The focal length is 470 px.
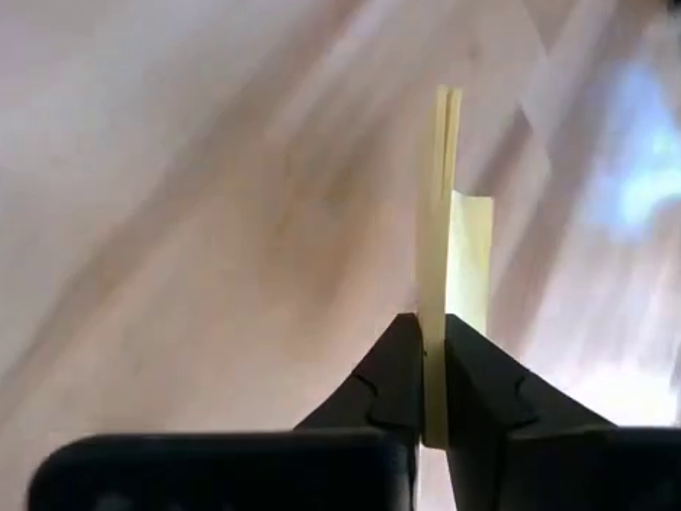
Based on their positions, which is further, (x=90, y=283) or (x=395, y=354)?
(x=90, y=283)

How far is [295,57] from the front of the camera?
0.478ft

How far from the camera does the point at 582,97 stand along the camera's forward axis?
0.258m

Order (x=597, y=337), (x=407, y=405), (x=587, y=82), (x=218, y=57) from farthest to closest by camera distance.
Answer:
(x=597, y=337) → (x=587, y=82) → (x=218, y=57) → (x=407, y=405)

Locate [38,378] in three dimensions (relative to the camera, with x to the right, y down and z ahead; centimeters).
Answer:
(-6.7, 2.8, 11.2)

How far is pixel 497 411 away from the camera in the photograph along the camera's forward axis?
0.061 metres

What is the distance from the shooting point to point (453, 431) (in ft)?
0.260

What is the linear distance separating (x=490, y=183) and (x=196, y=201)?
0.439 feet

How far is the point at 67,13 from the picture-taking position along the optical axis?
111 mm

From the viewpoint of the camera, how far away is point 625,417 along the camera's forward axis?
0.323 metres

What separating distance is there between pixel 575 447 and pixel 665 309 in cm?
41.0

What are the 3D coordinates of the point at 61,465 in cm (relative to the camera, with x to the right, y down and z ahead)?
(-2.1, 1.6, 3.7)

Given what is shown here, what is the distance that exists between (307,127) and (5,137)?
7.7cm

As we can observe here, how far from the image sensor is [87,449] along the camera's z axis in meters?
0.036

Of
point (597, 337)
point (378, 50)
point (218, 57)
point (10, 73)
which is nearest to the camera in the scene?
point (10, 73)

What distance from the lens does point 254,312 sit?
14.2 centimetres

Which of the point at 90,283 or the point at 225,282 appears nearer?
the point at 90,283

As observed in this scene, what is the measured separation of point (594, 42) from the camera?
262 millimetres

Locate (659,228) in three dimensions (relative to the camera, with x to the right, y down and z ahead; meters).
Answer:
(0.249, -0.021, 0.344)

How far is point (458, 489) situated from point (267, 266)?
8.6 centimetres

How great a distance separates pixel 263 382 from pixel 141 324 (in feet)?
0.132

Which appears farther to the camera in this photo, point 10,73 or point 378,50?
point 378,50

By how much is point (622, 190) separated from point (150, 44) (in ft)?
0.966
